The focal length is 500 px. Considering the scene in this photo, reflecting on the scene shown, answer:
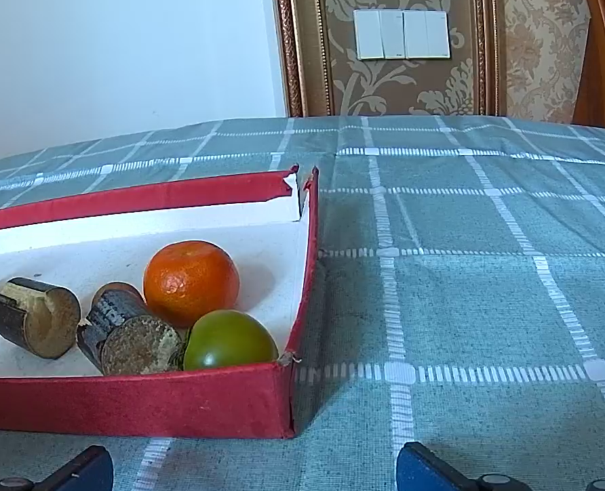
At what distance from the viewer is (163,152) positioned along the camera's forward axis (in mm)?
544

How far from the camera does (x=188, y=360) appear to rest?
174 mm

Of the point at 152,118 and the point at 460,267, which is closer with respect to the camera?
the point at 460,267

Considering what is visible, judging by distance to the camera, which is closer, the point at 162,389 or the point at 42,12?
the point at 162,389

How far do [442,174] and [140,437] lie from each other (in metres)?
0.324

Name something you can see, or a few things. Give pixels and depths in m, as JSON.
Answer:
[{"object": "red box", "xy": [57, 403], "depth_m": 0.159}, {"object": "green checked tablecloth", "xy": [496, 321], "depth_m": 0.224}]

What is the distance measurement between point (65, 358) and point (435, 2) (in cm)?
84.6

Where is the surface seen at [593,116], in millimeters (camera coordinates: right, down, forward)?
(603, -291, 913)

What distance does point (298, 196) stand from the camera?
0.322 metres

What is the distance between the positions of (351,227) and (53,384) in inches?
8.36

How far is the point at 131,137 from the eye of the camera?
0.627 m

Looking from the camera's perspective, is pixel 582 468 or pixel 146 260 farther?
pixel 146 260

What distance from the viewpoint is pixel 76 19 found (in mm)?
782

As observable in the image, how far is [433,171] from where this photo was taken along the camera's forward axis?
0.419 m

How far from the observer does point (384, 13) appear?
0.803 meters

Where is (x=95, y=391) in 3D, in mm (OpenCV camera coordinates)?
(-69, 48, 155)

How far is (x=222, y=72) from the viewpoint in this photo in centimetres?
87.5

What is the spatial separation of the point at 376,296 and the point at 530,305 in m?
0.078
